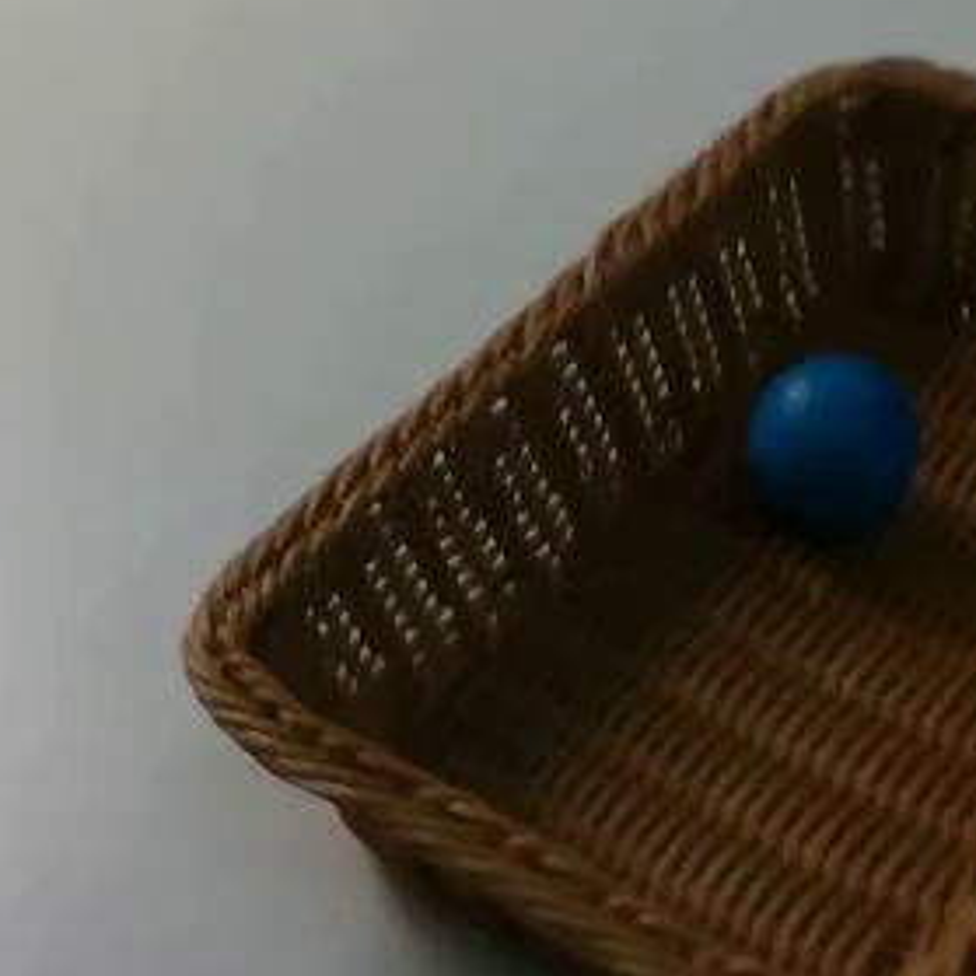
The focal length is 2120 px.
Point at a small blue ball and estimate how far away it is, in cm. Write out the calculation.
Position in the image: (830, 432)
Endpoints: (832, 355), (832, 540)
Apparent size = 540 − 355 = 185 px
Actual size ≈ 4.6 cm
Depth = focal length × actual size ÷ apparent size = 2120 × 4.6 ÷ 185 = 52.7 cm
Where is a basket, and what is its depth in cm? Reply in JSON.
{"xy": [806, 792], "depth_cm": 48.9}
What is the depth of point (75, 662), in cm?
54.7
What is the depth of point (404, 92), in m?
0.724
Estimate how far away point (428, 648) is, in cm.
51.6
